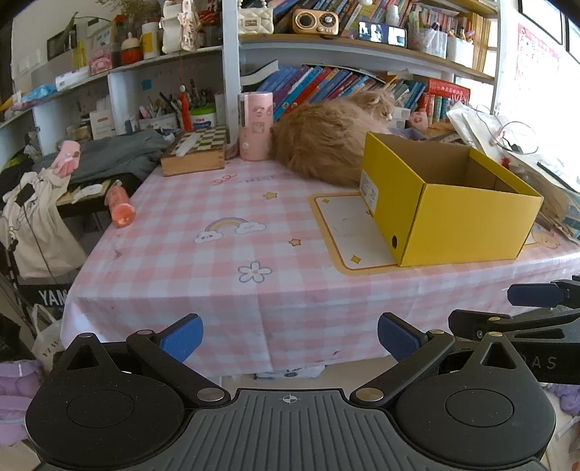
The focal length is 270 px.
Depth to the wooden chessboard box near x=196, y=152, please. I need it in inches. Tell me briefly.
Depth: 22.1 inches.
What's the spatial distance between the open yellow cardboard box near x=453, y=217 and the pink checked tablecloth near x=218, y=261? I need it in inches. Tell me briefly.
About 11.8 inches, straight-line.
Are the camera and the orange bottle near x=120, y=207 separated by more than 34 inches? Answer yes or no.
No
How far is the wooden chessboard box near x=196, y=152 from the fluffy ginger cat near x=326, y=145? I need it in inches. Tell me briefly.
About 11.5 inches, straight-line.
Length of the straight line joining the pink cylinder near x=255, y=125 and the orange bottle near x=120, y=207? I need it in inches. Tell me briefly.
About 13.8 inches, straight-line.
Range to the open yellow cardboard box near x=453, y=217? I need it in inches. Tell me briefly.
Roughly 11.2 inches from the viewpoint.
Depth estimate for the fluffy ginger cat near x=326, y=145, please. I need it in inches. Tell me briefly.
Close to 20.0 inches.
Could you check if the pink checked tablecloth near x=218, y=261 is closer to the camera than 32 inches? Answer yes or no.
Yes
